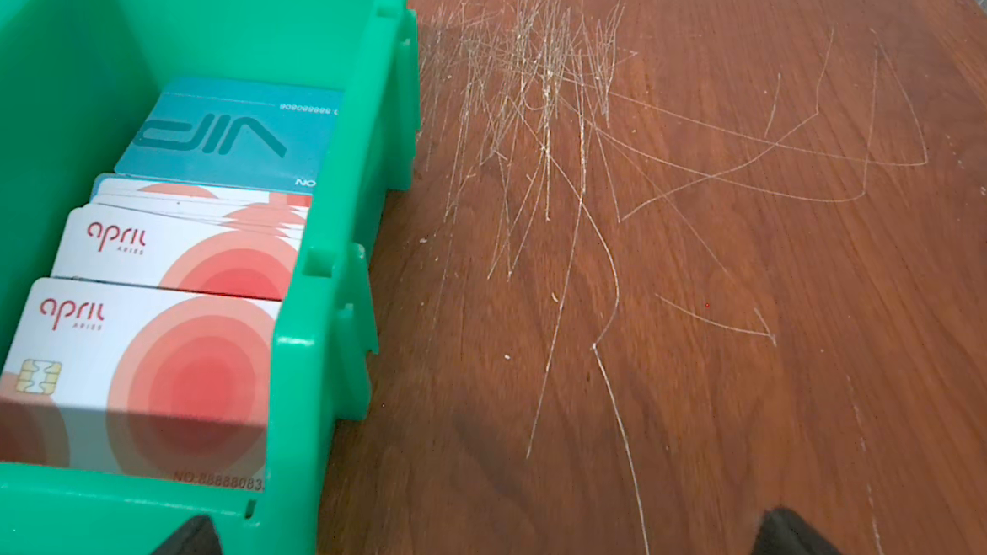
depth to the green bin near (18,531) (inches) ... 4.5
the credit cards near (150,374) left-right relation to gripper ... left
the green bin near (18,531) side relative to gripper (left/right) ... left
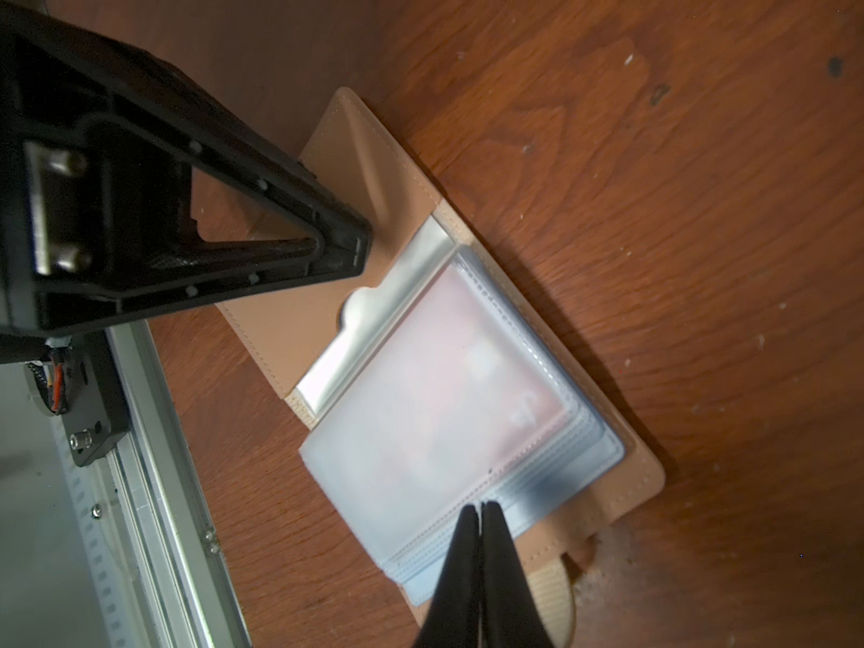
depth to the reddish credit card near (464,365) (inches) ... 4.3
